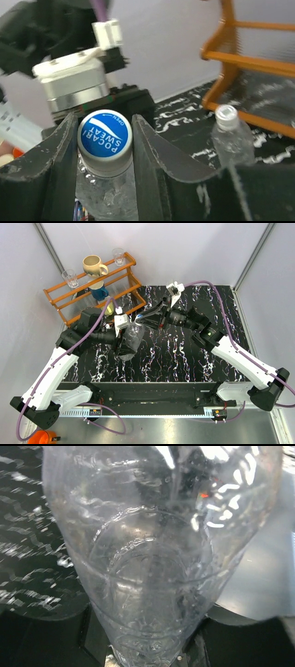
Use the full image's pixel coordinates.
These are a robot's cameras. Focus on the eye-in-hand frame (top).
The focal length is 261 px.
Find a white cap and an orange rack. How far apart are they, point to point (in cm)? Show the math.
White cap: at (227, 114), depth ≈ 39.1 cm
Orange rack: at (227, 24), depth ≈ 62.6 cm
Difference in the image plane ≈ 22.1 cm
Depth difference = 62.6 - 39.1 = 23.5 cm
Straight-line distance = √(difference in the image plane² + depth difference²) = √(22.1² + 23.5²) = 32.3 cm
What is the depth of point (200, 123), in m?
0.66
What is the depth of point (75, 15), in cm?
22.2
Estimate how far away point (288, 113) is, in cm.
57.8
